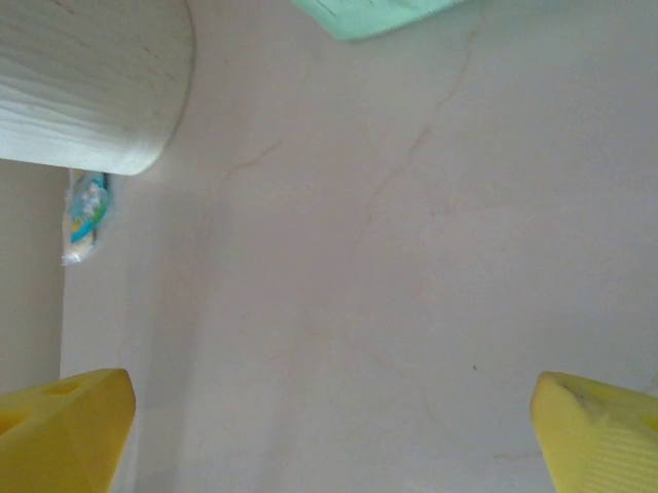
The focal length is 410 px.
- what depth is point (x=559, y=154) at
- About 19.5 cm
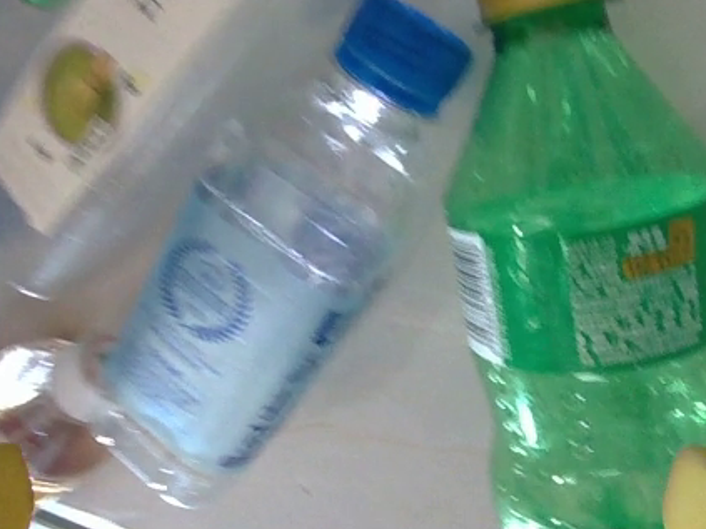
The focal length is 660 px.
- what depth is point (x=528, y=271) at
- About 13.7 cm
